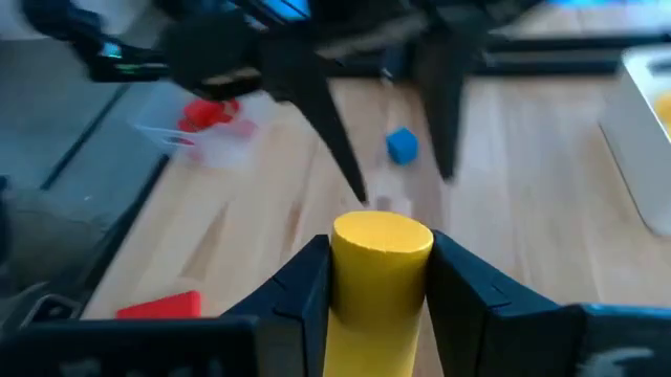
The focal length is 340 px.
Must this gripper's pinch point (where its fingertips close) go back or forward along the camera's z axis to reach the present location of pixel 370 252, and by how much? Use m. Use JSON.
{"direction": "back", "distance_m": 0.023}

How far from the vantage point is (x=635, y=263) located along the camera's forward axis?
1.075 ft

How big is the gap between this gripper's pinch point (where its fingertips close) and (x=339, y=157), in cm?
7.1

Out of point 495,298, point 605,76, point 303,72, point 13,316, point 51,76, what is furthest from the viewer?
point 51,76

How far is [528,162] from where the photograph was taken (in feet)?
1.35

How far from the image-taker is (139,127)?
44.4 cm

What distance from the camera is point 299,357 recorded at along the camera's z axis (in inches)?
2.61

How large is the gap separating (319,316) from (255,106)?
18.07 inches

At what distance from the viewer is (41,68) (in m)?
2.53

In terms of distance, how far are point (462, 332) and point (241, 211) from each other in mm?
397

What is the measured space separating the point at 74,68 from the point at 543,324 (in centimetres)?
324.9

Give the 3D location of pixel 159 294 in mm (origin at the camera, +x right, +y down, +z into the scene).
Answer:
(-210, 122, 388)

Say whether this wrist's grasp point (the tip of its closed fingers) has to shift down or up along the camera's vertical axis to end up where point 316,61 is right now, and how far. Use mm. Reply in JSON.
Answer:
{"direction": "up", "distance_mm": 77}

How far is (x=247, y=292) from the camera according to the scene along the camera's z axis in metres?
0.37

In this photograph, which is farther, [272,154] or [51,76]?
[51,76]

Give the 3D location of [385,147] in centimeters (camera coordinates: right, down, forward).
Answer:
(5.8, -5.7, 46.1)

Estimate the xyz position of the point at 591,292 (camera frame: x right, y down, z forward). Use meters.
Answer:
(0.237, 0.099, 0.320)

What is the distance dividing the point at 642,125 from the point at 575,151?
0.239 ft

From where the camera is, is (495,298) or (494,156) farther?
(494,156)

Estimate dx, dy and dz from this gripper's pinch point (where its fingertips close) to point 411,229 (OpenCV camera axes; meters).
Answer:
(0.010, -0.007, -0.010)

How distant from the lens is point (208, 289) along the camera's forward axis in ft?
1.26

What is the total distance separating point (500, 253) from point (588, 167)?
0.526ft

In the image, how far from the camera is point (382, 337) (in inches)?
3.65

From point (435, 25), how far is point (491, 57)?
1.340ft

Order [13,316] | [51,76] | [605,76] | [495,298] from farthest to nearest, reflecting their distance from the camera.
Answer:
1. [51,76]
2. [605,76]
3. [13,316]
4. [495,298]

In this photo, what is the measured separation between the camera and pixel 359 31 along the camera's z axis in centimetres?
16.6

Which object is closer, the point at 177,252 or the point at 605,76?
the point at 177,252
